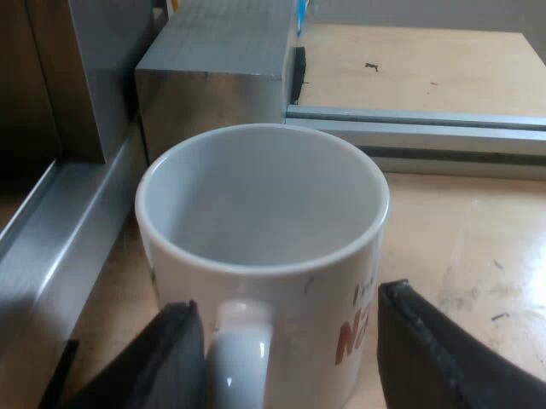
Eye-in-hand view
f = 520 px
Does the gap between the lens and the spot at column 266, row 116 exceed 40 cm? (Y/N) N
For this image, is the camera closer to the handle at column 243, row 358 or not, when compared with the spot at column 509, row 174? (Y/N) Y
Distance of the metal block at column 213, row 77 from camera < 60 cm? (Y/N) Y
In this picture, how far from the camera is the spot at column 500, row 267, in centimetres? 27.6
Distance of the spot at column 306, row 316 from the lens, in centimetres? 15.4
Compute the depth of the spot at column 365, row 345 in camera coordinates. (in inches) 9.3
